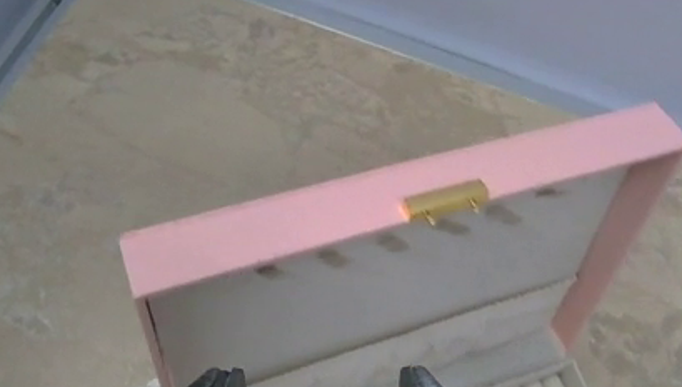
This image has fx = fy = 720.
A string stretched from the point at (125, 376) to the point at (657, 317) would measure 385mm.
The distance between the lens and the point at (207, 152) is 553mm.
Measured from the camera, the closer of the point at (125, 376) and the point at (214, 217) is the point at (214, 217).
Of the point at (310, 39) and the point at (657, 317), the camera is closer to the point at (657, 317).
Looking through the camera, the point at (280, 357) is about 308mm away.
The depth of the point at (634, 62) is 607mm.
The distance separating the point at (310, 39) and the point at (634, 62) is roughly 273mm.
